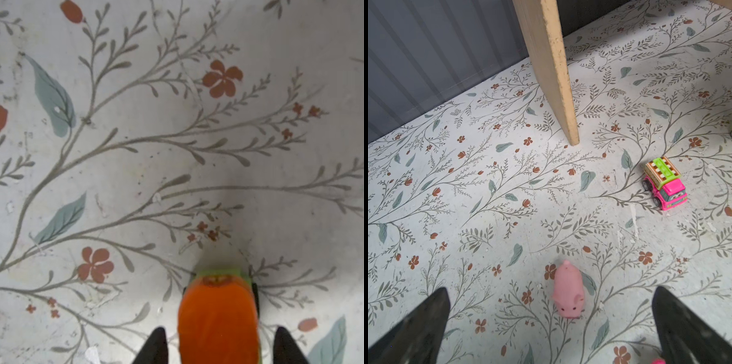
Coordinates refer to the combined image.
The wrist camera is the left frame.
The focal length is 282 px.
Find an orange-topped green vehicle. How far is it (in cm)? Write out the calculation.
Position in the image: (219, 336)
Edge pixels: (179, 347), (259, 339)
Size in pixels = √((259 - 179)² + (347 - 339)²) = 80 px
Physical size ≈ 2.4 cm
Distance = focal length · physical size / size in pixels = 282 · 2.4 / 80 = 8.5 cm
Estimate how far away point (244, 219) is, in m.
0.12
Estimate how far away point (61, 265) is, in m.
0.12
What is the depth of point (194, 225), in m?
0.12
